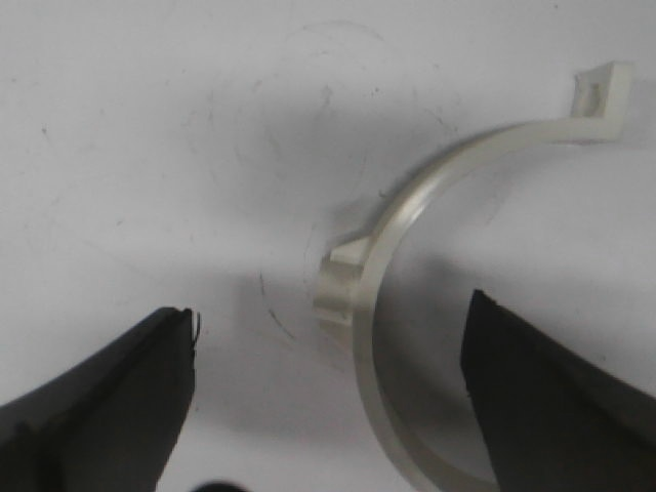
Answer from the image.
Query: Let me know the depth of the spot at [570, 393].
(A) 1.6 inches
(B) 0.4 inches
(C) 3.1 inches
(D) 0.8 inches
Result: (C)
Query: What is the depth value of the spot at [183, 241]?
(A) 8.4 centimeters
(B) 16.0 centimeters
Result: (B)
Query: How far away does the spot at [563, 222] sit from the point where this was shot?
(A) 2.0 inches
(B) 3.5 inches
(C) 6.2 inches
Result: (C)
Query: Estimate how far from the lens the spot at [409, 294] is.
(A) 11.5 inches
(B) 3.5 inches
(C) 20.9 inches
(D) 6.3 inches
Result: (D)
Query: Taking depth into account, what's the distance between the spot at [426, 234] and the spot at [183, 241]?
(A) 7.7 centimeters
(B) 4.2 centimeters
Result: (A)
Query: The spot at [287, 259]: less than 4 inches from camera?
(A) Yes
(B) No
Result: (B)
